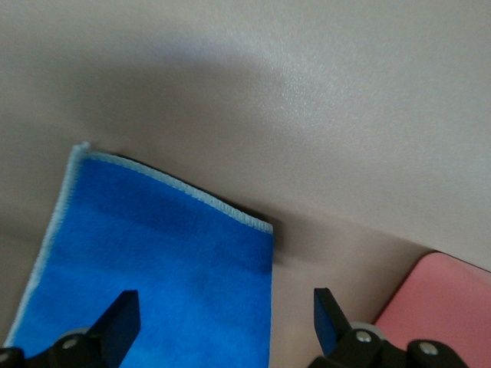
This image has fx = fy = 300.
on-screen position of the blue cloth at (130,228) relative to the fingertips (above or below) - above
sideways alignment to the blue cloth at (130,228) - left: 6.0 cm
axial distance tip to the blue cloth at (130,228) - 2.0 cm
